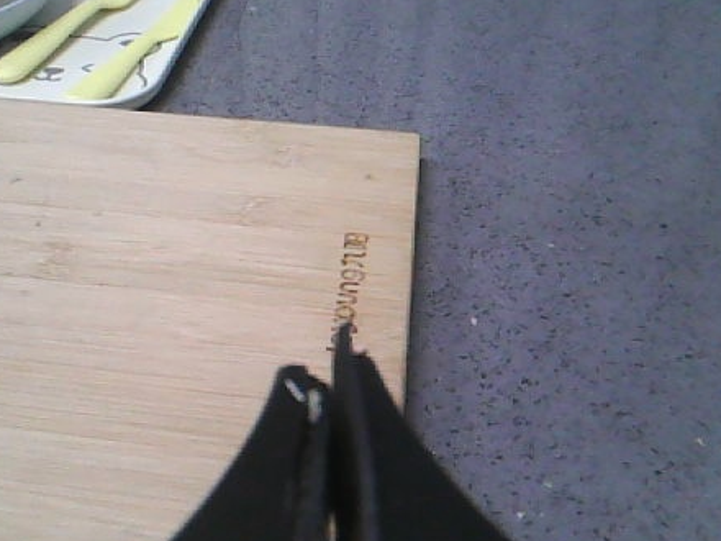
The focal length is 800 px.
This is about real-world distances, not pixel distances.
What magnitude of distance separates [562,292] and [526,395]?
2.37 inches

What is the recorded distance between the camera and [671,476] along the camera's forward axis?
0.282 m

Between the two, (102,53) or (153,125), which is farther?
(102,53)

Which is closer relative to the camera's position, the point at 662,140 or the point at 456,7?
the point at 662,140

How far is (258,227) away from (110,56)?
20.5 cm

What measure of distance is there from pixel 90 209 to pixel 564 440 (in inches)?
8.36

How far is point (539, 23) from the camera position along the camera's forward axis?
550 mm

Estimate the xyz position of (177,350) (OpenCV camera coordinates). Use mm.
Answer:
(-65, 28, 288)

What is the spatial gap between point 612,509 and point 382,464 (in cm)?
20.7

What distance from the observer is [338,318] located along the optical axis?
0.304 meters

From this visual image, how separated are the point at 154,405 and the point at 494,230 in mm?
179

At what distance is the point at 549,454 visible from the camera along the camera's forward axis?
285mm

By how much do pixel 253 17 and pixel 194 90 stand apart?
0.353 feet

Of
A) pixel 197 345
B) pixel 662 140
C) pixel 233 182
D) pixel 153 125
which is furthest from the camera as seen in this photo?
pixel 662 140

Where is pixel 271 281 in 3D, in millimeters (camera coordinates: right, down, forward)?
(-35, 4, 317)

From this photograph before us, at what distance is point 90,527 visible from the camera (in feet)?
0.780

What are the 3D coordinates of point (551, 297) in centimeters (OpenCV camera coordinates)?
(7.9, 1.1, 34.3)

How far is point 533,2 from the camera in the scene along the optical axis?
57.6 cm

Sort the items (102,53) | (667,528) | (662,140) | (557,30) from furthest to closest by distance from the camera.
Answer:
(557,30), (102,53), (662,140), (667,528)

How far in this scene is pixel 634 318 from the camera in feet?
1.105

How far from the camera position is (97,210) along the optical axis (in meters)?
0.344

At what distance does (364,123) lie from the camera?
44.0cm

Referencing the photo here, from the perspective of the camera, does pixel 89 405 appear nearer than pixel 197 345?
Yes
